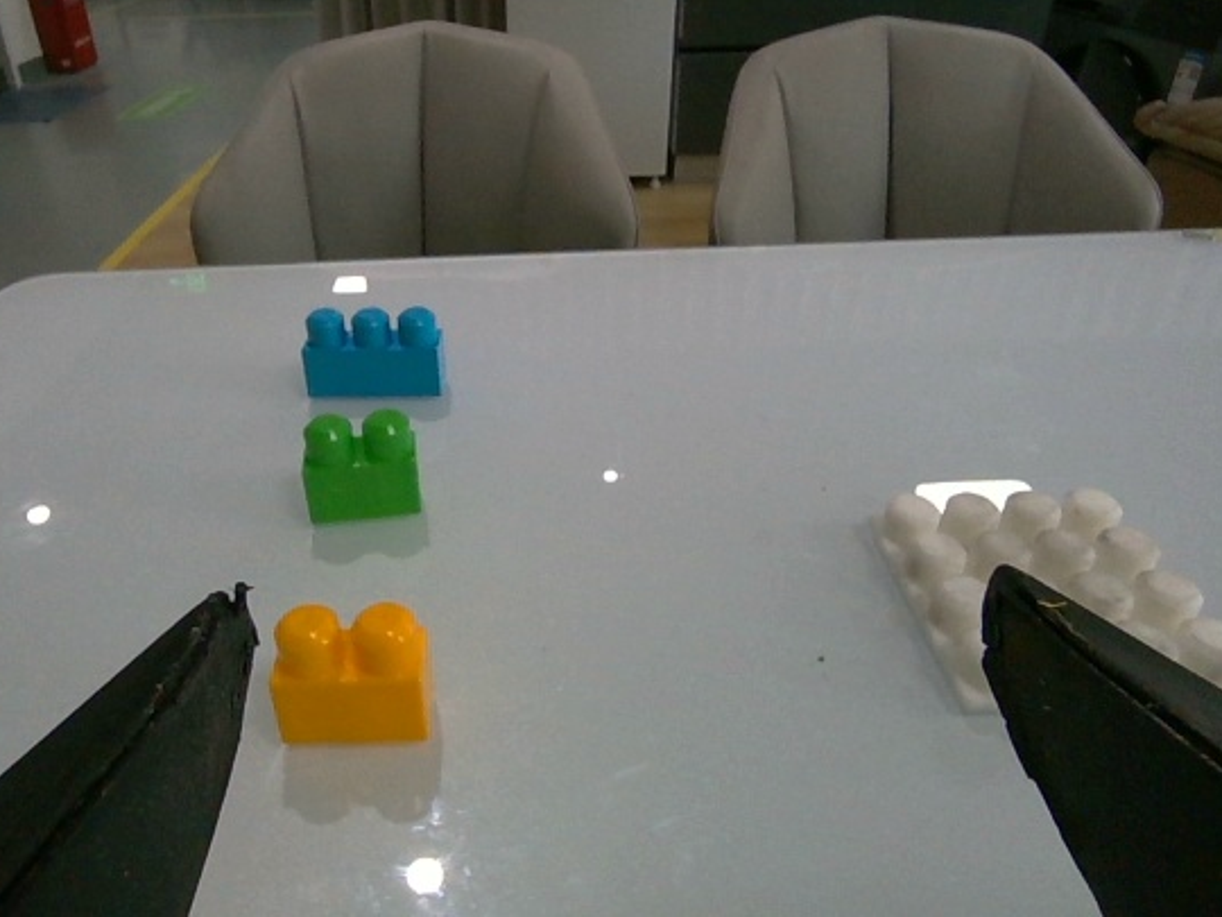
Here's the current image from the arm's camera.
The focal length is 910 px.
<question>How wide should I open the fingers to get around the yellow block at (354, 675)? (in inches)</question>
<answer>2.5 inches</answer>
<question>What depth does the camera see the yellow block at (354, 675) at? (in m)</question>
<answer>0.368 meters</answer>
